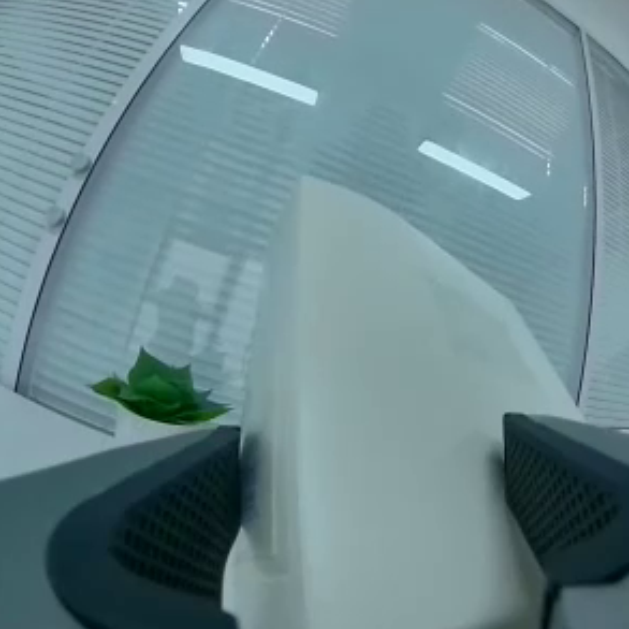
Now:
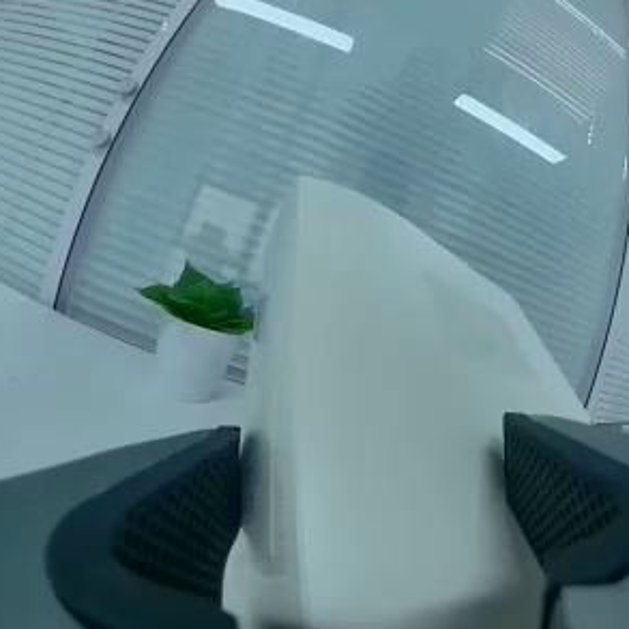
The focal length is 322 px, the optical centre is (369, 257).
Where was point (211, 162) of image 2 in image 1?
[177, 221]
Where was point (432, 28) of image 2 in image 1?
[392, 78]
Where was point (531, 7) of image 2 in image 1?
[488, 49]
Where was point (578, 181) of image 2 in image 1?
[542, 214]
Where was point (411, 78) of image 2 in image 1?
[372, 128]
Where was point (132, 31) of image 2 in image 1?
[97, 88]
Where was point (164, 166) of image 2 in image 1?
[130, 226]
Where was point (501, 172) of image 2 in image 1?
[465, 215]
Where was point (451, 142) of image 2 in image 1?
[415, 190]
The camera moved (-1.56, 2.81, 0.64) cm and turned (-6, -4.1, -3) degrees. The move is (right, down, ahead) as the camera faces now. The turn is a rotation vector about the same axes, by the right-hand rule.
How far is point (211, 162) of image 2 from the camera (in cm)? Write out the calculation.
In image 1: (177, 221)
Lens distortion: too large to triangulate
Estimated depth: about 45.7 cm
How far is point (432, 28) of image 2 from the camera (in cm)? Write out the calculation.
In image 1: (392, 78)
Lens distortion: too large to triangulate
Estimated depth: about 56.1 cm
